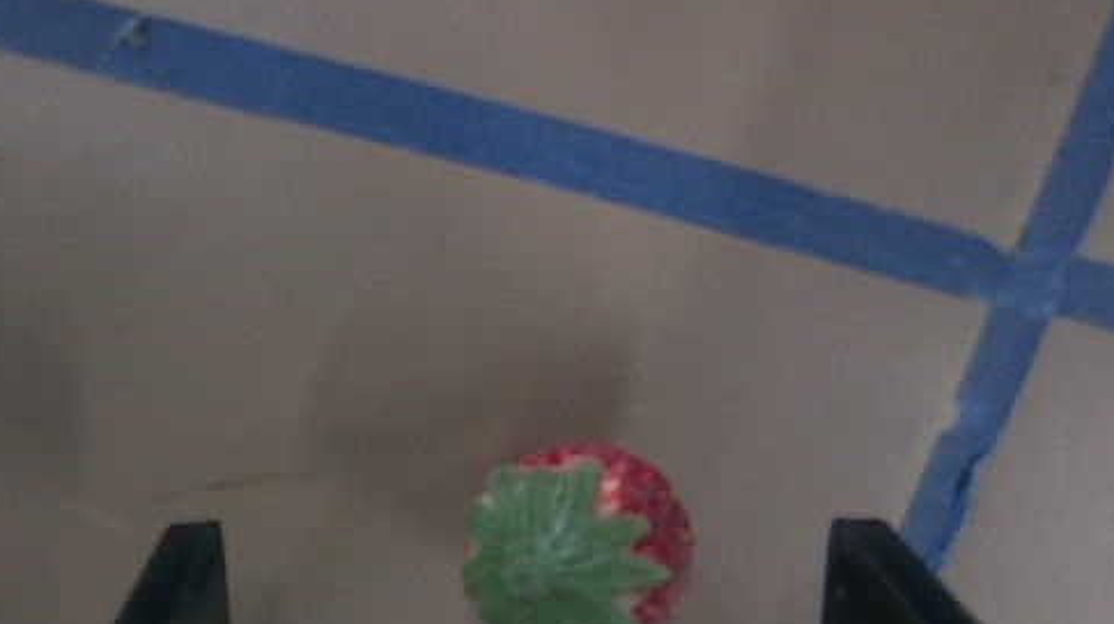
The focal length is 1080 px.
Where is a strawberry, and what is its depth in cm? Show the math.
Position in the image: (577, 572)
Opposite edges: (480, 498), (673, 608)
Apparent span = sqrt((673 - 480)^2 + (608 - 498)^2) = 222 px
Actual span ≈ 3.0 cm
Distance from the camera = focal length * actual span / apparent span = 1080 * 3.0 / 222 = 14.6 cm
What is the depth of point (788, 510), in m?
0.17
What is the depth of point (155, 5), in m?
0.15
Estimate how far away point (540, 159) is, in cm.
15.6
